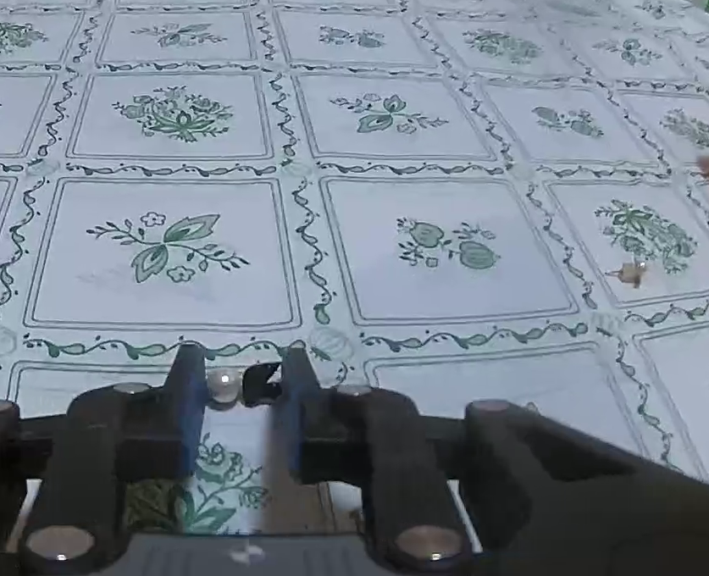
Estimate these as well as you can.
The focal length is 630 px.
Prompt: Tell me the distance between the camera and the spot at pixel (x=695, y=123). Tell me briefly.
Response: Its depth is about 334 millimeters.

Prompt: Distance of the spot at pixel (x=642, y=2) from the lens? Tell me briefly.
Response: Depth: 469 millimeters.

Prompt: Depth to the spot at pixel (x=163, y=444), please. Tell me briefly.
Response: I'd say 90 millimeters.

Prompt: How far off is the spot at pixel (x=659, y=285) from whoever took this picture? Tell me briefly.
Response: Close to 228 millimeters.

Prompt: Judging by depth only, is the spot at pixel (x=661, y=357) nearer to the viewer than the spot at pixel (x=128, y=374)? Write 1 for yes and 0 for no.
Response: 0

